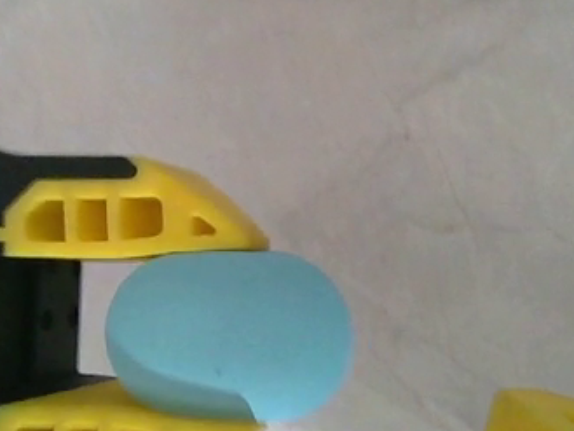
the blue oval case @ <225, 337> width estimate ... 4 cm.
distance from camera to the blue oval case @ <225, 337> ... 16 cm.
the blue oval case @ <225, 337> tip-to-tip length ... 6 cm.
